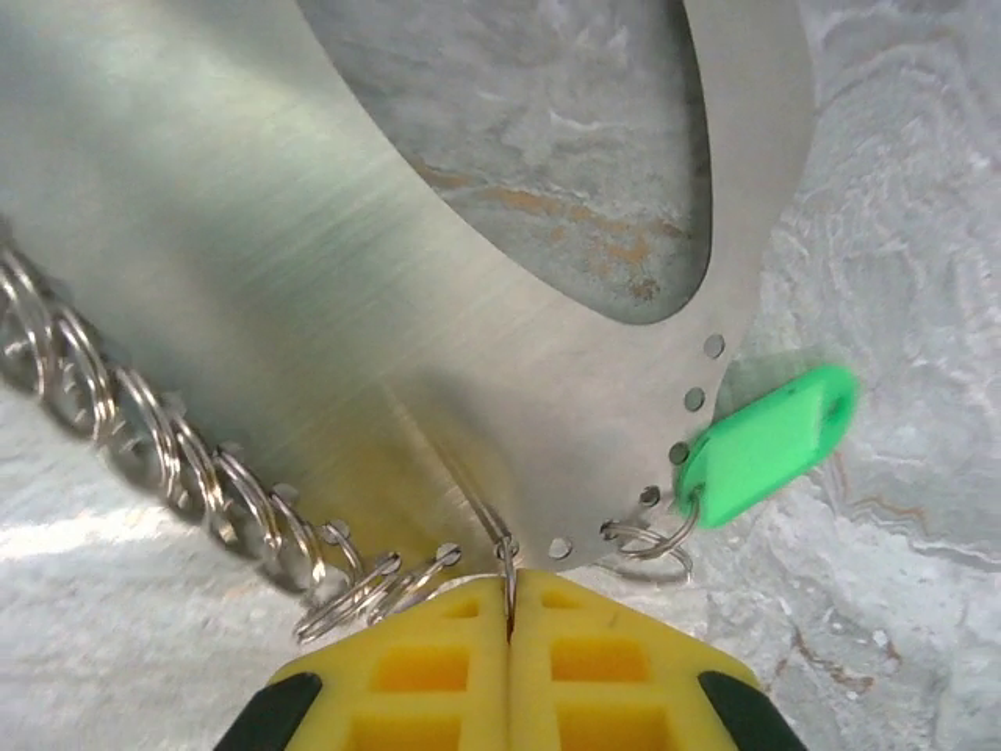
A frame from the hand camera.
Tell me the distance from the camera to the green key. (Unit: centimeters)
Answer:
The green key sits about 11.9 cm away.
